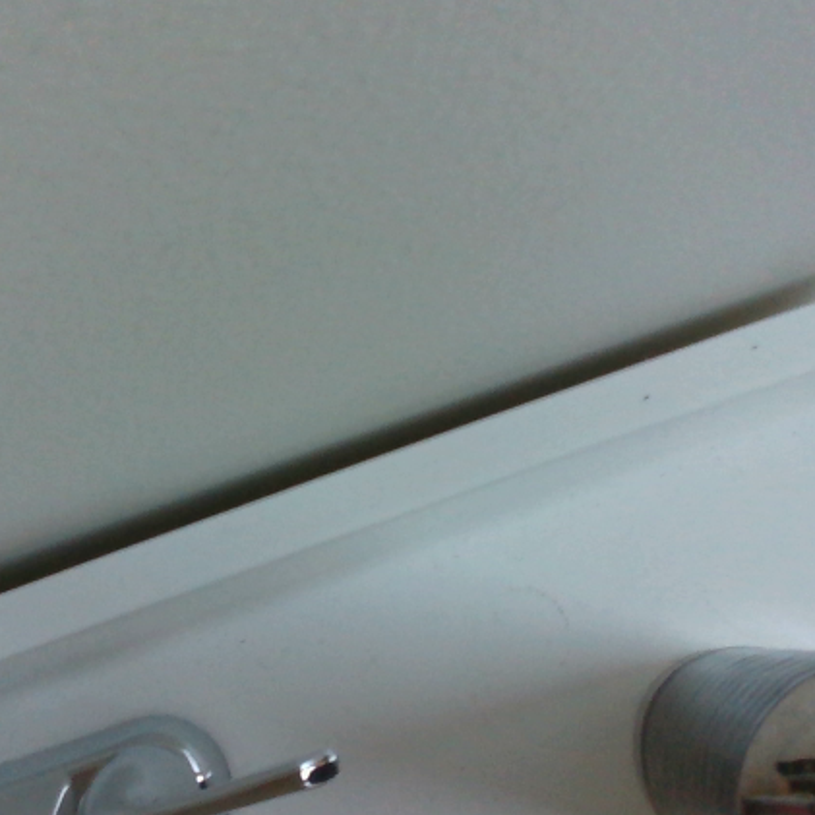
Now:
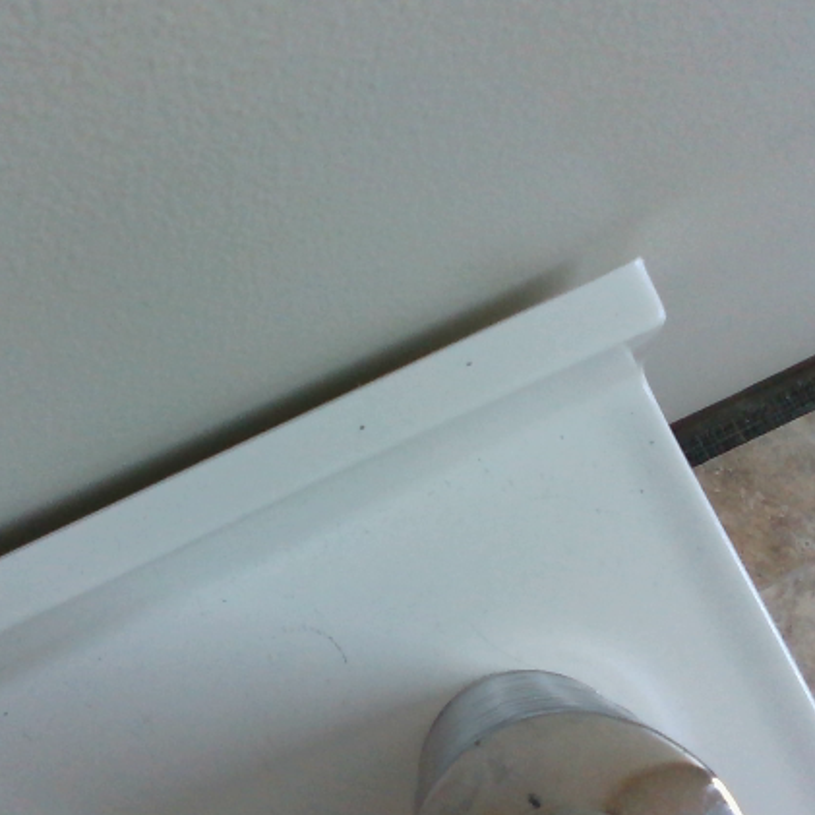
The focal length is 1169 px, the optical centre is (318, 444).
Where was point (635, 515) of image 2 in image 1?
out of view
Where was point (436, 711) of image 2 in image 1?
[652, 679]
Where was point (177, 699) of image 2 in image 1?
[404, 644]
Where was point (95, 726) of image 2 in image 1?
[326, 661]
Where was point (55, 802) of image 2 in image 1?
[283, 728]
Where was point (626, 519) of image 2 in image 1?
out of view
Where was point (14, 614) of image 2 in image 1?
[288, 542]
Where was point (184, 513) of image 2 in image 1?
[457, 463]
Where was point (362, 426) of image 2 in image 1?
[634, 398]
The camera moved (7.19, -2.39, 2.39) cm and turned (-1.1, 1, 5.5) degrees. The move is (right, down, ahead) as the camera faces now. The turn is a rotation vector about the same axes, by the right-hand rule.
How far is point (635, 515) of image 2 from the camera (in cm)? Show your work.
In image 1: out of view, so can't triangulate
Depth by eye: about 36.6 cm
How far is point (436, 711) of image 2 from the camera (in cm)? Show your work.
In image 1: (652, 679)
Lens distortion: small
Corrected for the turn = (652, 679) rotated by (1.1, -1, -5.5) degrees = (649, 623)
Shift in x = 649 - 436 = 213 px
Pixels from centre = 649 - 318 = 331 px
Depth = (focal length * move right - pixels from centre * move ahead) / shift = (1169 * 7.19 - 331 * 2.39) / 213 = (8405.11 - 791.09) / 213 = 7614.02 / 213 = 35.7 cm
